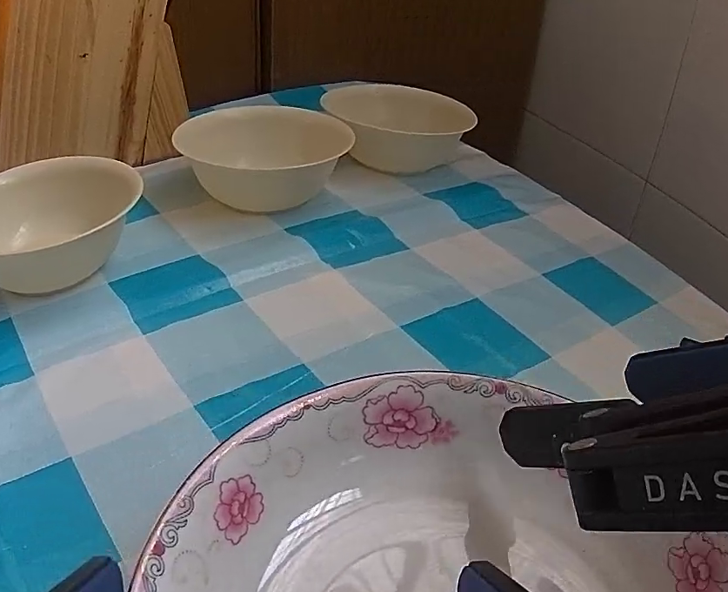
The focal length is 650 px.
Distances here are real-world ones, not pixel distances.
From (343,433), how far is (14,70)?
0.341 metres

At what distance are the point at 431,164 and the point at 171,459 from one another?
313 millimetres

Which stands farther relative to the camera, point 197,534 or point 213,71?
point 213,71

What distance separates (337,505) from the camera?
0.195 metres

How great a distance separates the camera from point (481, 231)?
0.418m

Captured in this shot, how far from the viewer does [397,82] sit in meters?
0.668

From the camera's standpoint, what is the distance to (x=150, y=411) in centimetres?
26.1

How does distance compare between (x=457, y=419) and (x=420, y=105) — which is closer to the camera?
(x=457, y=419)

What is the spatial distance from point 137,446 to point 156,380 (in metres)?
0.039

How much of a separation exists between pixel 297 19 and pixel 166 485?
1.527ft

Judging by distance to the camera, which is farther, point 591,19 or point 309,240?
point 591,19

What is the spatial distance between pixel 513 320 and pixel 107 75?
313 mm

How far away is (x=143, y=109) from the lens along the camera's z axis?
44.2 cm

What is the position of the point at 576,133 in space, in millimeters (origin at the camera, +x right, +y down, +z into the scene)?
(264, -208, 762)

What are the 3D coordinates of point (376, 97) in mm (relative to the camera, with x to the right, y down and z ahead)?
(12, -163, 513)

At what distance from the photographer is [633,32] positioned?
2.118 feet

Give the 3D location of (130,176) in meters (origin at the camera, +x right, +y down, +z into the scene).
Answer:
(-0.130, -0.072, 0.350)

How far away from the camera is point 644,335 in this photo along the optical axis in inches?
13.68

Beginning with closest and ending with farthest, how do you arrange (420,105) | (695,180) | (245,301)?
(245,301) < (420,105) < (695,180)

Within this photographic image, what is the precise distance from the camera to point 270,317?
321mm

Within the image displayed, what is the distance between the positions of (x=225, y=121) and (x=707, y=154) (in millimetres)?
498

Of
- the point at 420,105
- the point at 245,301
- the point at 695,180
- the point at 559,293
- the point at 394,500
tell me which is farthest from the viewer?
the point at 695,180

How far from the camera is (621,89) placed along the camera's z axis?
68.7cm
